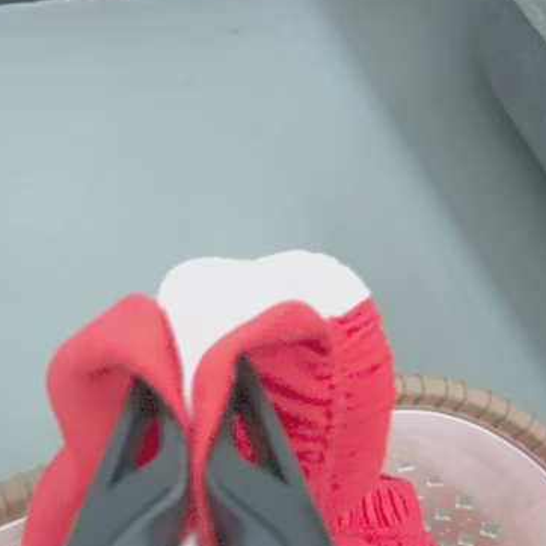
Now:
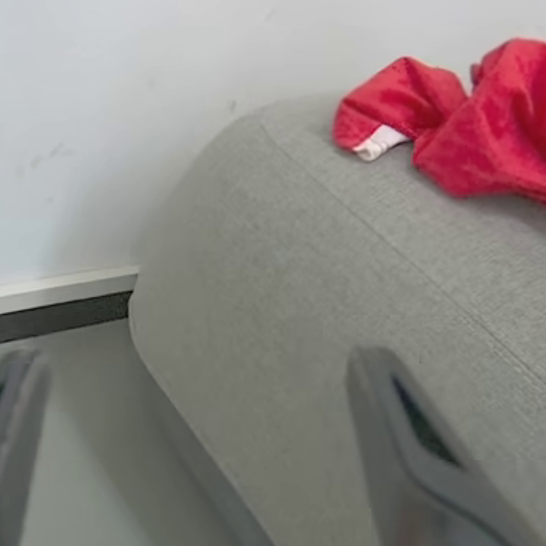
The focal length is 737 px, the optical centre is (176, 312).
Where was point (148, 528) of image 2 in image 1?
[465, 227]
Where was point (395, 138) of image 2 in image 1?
out of view
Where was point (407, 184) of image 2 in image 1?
out of view
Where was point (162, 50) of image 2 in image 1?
out of view
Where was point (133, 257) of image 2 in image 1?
out of view
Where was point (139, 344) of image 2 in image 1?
out of view
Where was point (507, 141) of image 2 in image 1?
out of view
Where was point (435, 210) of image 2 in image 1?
out of view
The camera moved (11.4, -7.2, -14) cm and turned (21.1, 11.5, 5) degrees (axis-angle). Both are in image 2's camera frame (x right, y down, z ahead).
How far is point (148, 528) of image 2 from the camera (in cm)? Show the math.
Match in image 1: (465, 227)
Lens distortion: small
Without the rotation = (465, 227) rotated by (-21.1, -11.5, -5) degrees = (311, 482)
Disparity in x = 311 - 148 = 163 px
Pixels from centre = 311 - 176 = 135 px
Depth = (focal length · move right - pixels from centre · move ahead) / disparity = (737 · 11.4 - 135 · (-14)) / 163 = (8401.8 - (-1890)) / 163 = 10291.8 / 163 = 63.1 cm
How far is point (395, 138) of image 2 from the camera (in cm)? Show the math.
Match in image 1: out of view, so can't triangulate
Depth ≈ 48.8 cm
